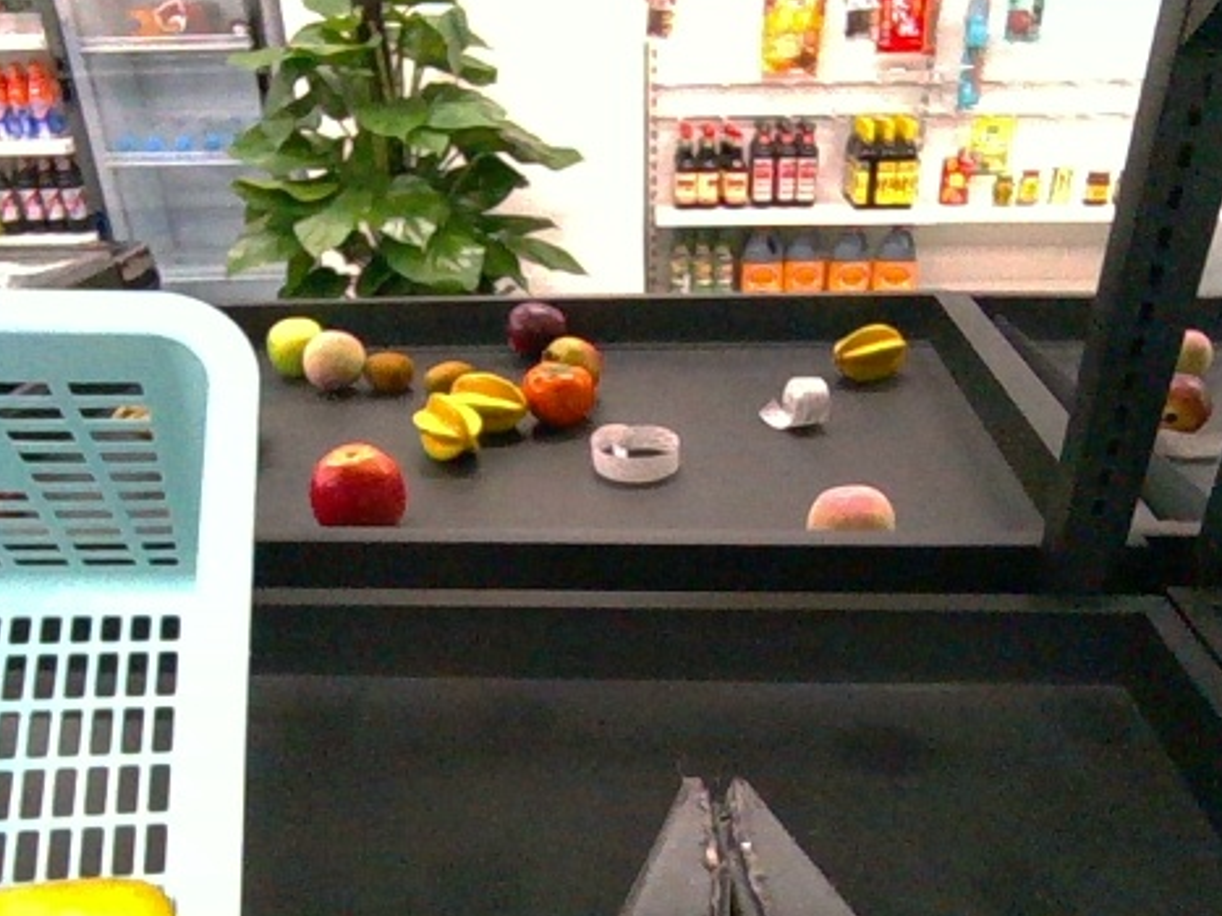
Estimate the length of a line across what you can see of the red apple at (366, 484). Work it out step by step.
Actual size: about 8.5 cm
Edge pixels: (312, 484), (404, 484)
Size in pixels = 404 - 312 = 92 px
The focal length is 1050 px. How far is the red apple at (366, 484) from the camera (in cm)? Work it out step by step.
Depth = focal length * actual size / size in pixels = 1050 * 8.5 / 92 = 97.0 cm
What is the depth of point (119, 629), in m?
0.510
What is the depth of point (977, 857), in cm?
65.1
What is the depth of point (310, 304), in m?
1.494
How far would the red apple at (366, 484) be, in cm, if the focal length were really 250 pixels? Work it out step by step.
Depth = focal length * actual size / size in pixels = 250 * 8.5 / 92 = 23.1 cm
